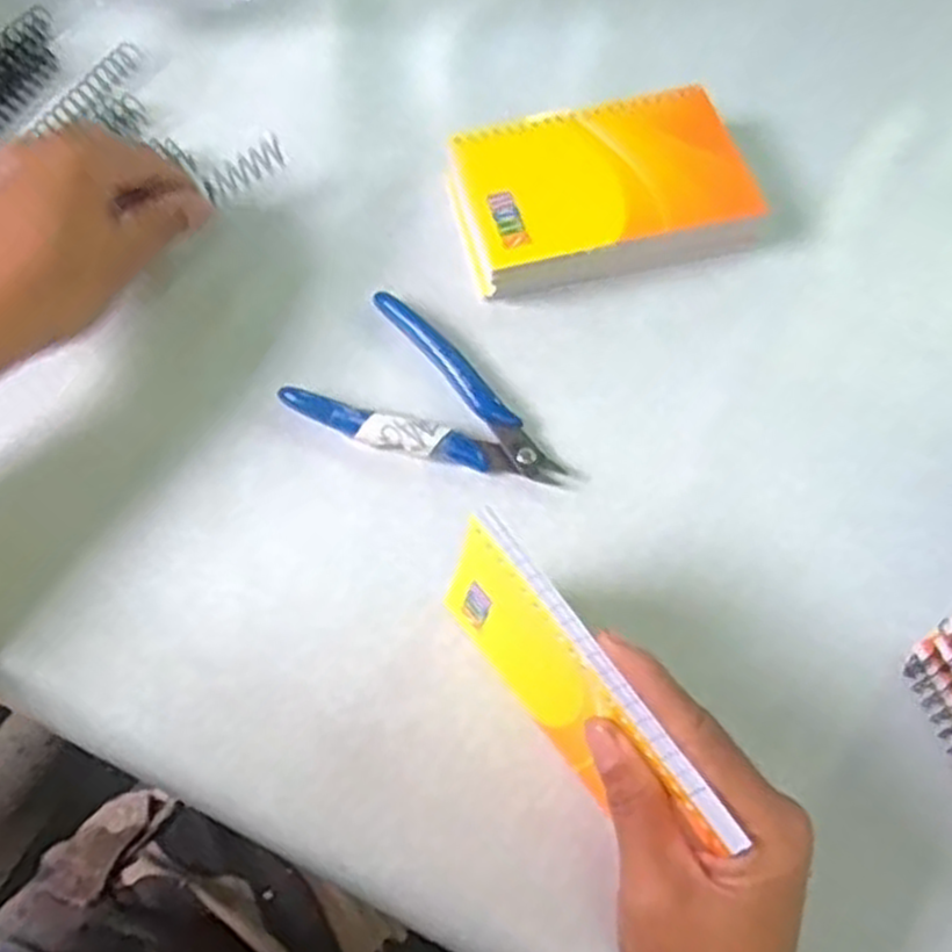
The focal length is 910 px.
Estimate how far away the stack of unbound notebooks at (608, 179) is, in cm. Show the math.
Opposite edges: (456, 222), (746, 163)
Physical size across the view ≈ 14.1 cm
Apparent size = √((746 − 456)² + (222 − 163)²) = 296 px
Depth = focal length × physical size / apparent size = 910 × 14.1 / 296 = 43.3 cm
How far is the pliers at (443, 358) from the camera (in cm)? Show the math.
Opposite edges: (374, 296), (561, 485)
Physical size across the view ≈ 11.6 cm
Apparent size = √((561 − 374)² + (485 − 296)²) = 266 px
Depth = focal length × physical size / apparent size = 910 × 11.6 / 266 = 39.7 cm
